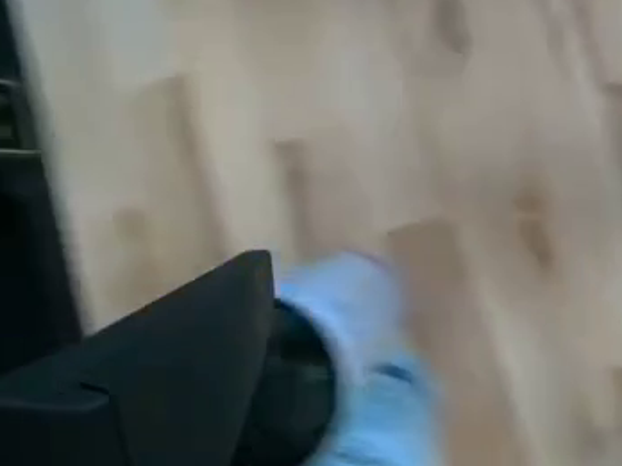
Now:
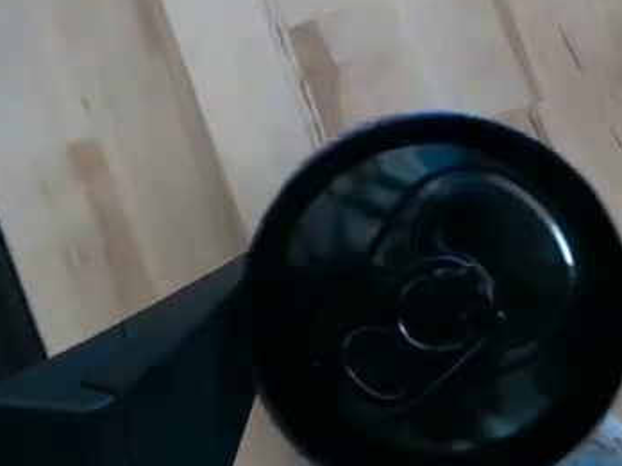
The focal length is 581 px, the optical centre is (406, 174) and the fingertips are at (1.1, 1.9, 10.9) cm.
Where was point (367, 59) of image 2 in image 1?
[329, 172]
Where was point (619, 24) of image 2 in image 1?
[518, 160]
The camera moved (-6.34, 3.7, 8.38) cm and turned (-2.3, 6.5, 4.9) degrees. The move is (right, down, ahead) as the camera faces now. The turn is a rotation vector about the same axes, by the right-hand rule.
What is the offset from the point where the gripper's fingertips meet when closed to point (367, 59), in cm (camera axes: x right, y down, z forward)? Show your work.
In image 1: (329, 172)
Lens distortion: small
Without the rotation = (329, 172) rotated by (2.3, -6.5, -4.9) degrees = (260, 158)
Shift in x = 260 - 367 = -107 px
Pixels from centre = 260 - 406 = -146 px
Depth = (focal length · move right - pixels from centre · move ahead) / shift = (581 · (-6.34) - (-146) · 8.38) / (-107) = (-3683.54 - (-1223.48)) / (-107) = -2460.06 / (-107) = 23.0 cm
Right of the camera = (x - centre x) · depth / focal length = (367 - 406) · 23.0 / 581 = -1.5 cm
Down from the camera = (y - centre y) · depth / focal length = (59 - 174) · 23.0 / 581 = -4.6 cm
From the fingertips = (right, down, depth) - fingertips = (-1.5, -4.6, 23.0) - (1.1, 1.9, 10.9) = (-2.6, -6.5, 12.1) cm
Between the fingers? no
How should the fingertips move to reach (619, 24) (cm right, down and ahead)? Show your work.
In image 1: (518, 160)
Lens distortion: small
Without the rotation = (518, 160) rotated by (2.3, -6.5, -4.9) degrees = (448, 130)
Shift in x = 448 - 619 = -171 px
Pixels from centre = 448 - 406 = 42 px
Depth = (focal length · move right - pixels from centre · move ahead) / shift = (581 · (-6.34) - 42 · 8.38) / (-171) = (-3683.54 - 351.96) / (-171) = -4035.5 / (-171) = 23.6 cm
Right of the camera = (x - centre x) · depth / focal length = (619 - 406) · 23.6 / 581 = 8.7 cm
Down from the camera = (y - centre y) · depth / focal length = (24 - 174) · 23.6 / 581 = -6.1 cm
From the fingertips = (right, down, depth) - fingertips = (8.7, -6.1, 23.6) - (1.1, 1.9, 10.9) = (7.6, -8.0, 12.7) cm
Between the fingers? no
